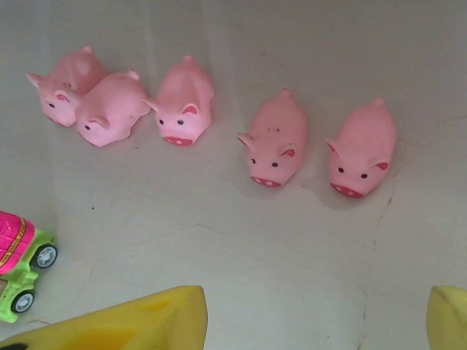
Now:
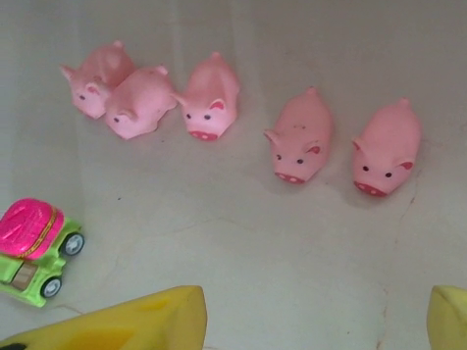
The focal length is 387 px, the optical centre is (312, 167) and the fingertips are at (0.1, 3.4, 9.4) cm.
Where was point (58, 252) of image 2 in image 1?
[30, 266]
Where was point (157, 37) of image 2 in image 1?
[129, 42]
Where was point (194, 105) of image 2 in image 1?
[167, 110]
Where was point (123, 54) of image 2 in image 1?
[93, 59]
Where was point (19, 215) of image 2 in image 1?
out of view
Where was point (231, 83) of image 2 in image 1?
[204, 87]
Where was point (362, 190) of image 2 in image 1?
[339, 192]
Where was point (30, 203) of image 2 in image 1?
out of view
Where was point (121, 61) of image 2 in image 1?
[91, 66]
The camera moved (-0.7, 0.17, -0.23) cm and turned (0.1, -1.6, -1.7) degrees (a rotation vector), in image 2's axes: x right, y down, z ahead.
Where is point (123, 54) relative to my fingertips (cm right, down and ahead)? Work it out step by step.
In image 1: (93, 59)
Lens distortion: small
With the camera's turn undone = (93, 59) rotated by (-0.1, 1.6, 1.7) degrees = (110, 55)
Disparity in x = 110 - 123 = -13 px
Pixels from centre = 110 - 312 = -202 px
Depth = (focal length * move right - pixels from centre * move ahead) / disparity = (387 * (-0.7) - (-202) * (-0.23)) / (-13) = (-270.9 - 46.46) / (-13) = -317.36 / (-13) = 24.4 cm
Right of the camera ≈ -12.1 cm
Down from the camera ≈ -7.3 cm
From the fingertips = (right, down, depth) - fingertips = (-12.1, -7.3, 24.4) - (0.1, 3.4, 9.4) = (-12.2, -10.7, 15.0) cm
Between the fingers? no
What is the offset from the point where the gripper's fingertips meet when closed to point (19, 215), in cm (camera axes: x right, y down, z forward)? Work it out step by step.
In image 1: out of view, so can't triangulate
Depth ≈ 19.4 cm
Right of the camera ≈ -14.9 cm
Down from the camera ≈ 2.4 cm
From the fingertips = (right, down, depth) - fingertips = (-14.9, 2.4, 19.4) - (0.1, 3.4, 9.4) = (-15.0, -1.0, 10.0) cm
Between the fingers? no
